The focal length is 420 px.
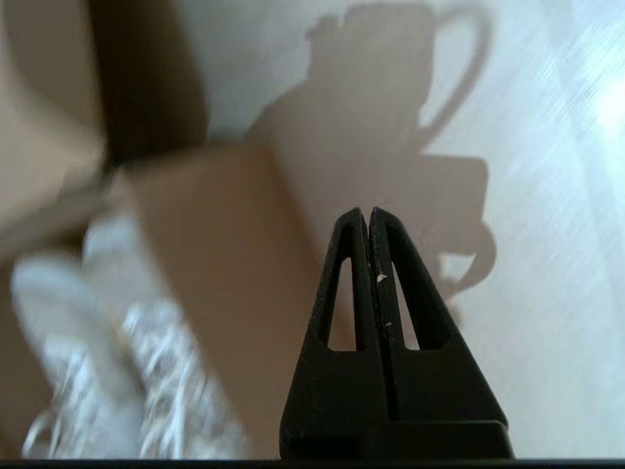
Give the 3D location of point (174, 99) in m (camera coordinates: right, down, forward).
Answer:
(-0.091, -0.090, 0.284)

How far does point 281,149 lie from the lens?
10.34 inches

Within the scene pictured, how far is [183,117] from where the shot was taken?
0.937 ft

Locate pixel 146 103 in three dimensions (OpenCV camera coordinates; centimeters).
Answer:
(-11.4, -9.0, 29.4)

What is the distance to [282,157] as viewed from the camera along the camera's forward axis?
0.26m

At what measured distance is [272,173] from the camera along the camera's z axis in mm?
268

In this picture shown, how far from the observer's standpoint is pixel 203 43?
0.26 meters

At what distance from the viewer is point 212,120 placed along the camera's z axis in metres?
0.28

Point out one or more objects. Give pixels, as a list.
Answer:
- box wall (219,247)

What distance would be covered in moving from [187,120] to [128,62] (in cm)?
5.6

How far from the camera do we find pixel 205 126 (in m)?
0.28

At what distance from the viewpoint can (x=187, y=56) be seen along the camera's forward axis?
270mm
